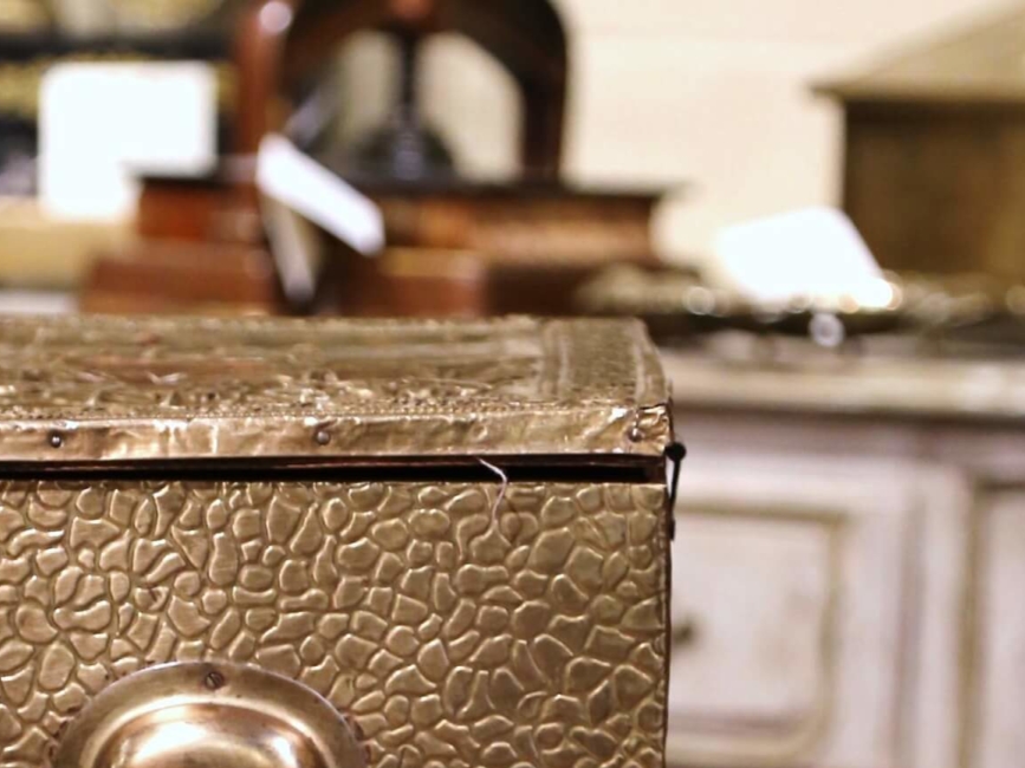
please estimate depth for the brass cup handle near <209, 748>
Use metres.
1.281

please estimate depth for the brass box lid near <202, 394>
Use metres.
1.298

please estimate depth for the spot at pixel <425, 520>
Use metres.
1.277

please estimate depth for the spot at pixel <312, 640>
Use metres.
1.284

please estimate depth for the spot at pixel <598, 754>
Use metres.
1.282

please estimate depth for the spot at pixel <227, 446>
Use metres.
1.272

